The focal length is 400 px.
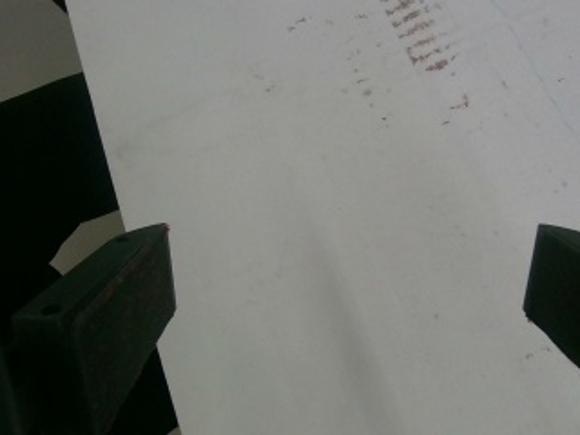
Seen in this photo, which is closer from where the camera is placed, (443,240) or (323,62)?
(443,240)

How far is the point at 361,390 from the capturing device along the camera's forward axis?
0.756 ft

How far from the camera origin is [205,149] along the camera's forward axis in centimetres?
27.4

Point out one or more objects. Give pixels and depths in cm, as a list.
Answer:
- white sheet (381,182): 25.8 cm

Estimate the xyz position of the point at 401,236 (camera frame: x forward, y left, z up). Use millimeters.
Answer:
(248, -72, -12)

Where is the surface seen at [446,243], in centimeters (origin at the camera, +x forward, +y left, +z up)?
(24.5, -10.0, -1.7)

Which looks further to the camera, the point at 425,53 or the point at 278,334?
the point at 425,53

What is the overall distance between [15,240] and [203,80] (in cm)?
29.9

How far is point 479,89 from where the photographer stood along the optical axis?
0.876 ft

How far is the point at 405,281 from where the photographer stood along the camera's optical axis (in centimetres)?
24.2

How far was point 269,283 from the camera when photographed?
0.819 feet

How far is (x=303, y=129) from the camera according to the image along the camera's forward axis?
0.271m

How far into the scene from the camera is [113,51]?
0.299 m

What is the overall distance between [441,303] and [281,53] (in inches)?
8.05

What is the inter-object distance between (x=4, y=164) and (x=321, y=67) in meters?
0.352

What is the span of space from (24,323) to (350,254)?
0.205m

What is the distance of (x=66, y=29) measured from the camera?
1.139 metres
